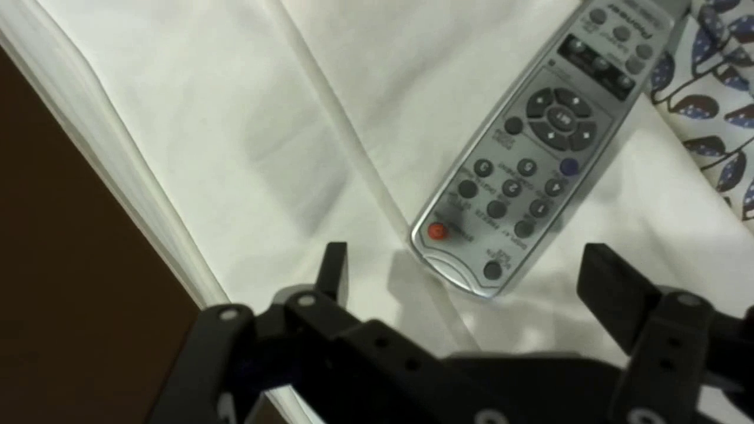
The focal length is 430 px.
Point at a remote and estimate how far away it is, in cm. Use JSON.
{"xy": [483, 231], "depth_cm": 18.2}
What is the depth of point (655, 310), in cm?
11.1
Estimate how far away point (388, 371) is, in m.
0.083
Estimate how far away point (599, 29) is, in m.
0.183
